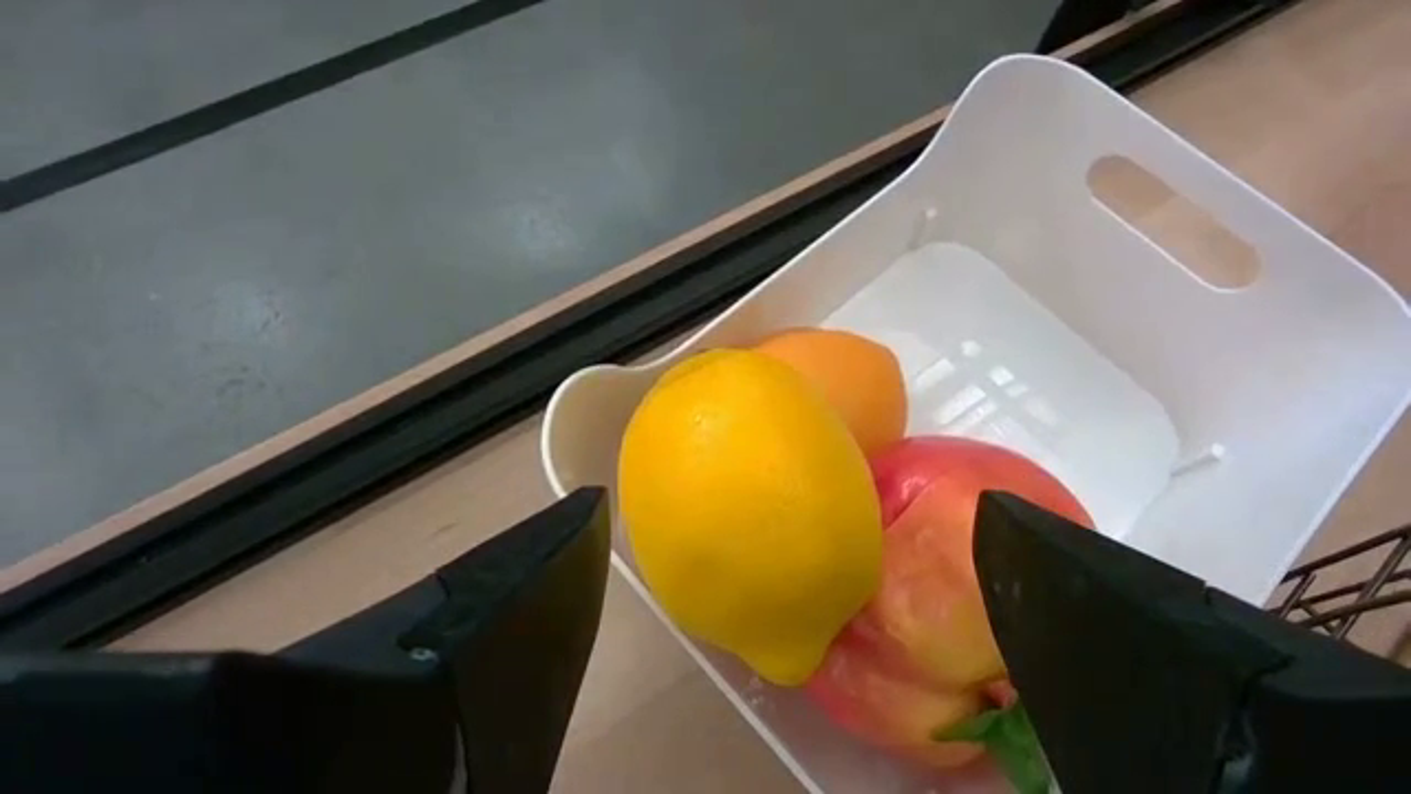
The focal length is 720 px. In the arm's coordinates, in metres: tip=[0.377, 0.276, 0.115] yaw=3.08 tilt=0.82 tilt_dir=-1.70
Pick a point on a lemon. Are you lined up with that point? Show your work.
Lemon: pixel (746, 512)
Going straight down, the gripper lands at: (759, 567)
Offset right in the picture: about -0.003 m
Offset up in the picture: about 0.010 m
Picture right, in the arm's axes = (cos(yaw), sin(yaw)) = (cos(3.08), sin(3.08)) = (-0.998, 0.062)
Picture up, in the arm's axes = (-sin(yaw), cos(yaw)) = (-0.062, -0.998)
Move = offset right * picture right + offset up * picture up = -0.003 * (-0.998, 0.062) + 0.010 * (-0.062, -0.998) = (0.002, -0.010) m
Goal = tip + move = (0.377, 0.276) + (0.002, -0.010) = (0.379, 0.266) m
Length of the move = sqrt(0.002^2 + (-0.010)^2) = 0.010 m
Lined up (within 0.02 m)? 0.010 < 0.02, so yes
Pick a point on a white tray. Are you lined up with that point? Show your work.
White tray: pixel (1235, 331)
Going straight down, the gripper lands at: (759, 567)
Offset right in the picture: about 0.159 m
Offset up in the picture: about 0.088 m
Picture right, in the arm's axes = (cos(yaw), sin(yaw)) = (cos(3.08), sin(3.08)) = (-0.998, 0.062)
Picture up, in the arm's axes = (-sin(yaw), cos(yaw)) = (-0.062, -0.998)
Move = offset right * picture right + offset up * picture up = 0.159 * (-0.998, 0.062) + 0.088 * (-0.062, -0.998) = (-0.164, -0.078) m
Goal = tip + move = (0.377, 0.276) + (-0.164, -0.078) = (0.213, 0.198) m
Length of the move = sqrt((-0.164)^2 + (-0.078)^2) = 0.182 m
Lined up (within 0.02 m)? 0.182 >= 0.02, so no
